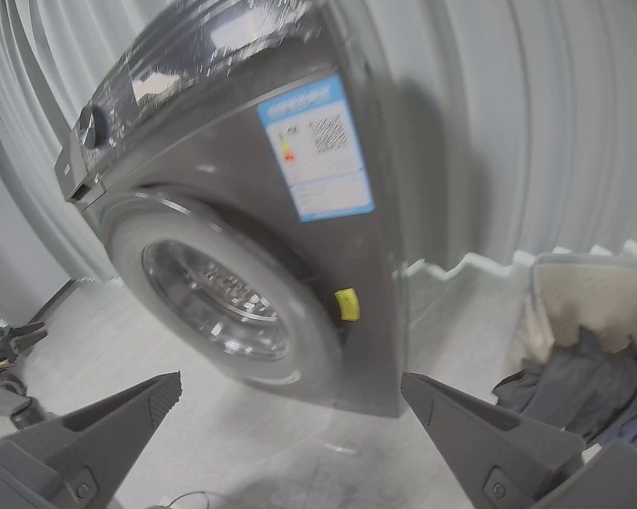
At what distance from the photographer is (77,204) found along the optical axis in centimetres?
33.2

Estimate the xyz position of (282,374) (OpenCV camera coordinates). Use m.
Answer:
(-0.060, 0.219, 0.397)

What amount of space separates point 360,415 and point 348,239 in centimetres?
57.7

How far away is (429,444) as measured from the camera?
1.503 feet

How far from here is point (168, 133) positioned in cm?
18.8

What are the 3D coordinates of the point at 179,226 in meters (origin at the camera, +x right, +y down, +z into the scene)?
(-0.142, -0.030, 0.217)

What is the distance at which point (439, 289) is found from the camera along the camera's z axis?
33.05 inches

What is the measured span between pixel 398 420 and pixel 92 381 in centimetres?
152.7

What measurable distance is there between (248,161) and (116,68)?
0.19 meters

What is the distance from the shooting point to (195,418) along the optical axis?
2.120 ft

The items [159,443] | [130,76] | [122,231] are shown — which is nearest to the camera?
[130,76]

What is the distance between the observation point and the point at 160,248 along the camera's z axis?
0.36 meters

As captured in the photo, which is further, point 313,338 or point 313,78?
point 313,338

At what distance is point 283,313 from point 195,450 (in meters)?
0.72

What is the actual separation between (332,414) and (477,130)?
929mm

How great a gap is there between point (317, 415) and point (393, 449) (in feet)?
0.75

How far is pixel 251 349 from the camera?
1.533 feet

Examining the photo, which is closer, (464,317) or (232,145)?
(232,145)

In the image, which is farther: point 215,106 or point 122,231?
point 122,231

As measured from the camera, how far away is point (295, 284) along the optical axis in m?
0.22

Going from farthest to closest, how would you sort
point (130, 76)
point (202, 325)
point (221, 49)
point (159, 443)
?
point (159, 443) → point (202, 325) → point (130, 76) → point (221, 49)

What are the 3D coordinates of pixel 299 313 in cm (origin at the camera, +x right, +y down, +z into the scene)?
(-1.9, 6.0, 23.5)

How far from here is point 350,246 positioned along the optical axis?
0.737 ft
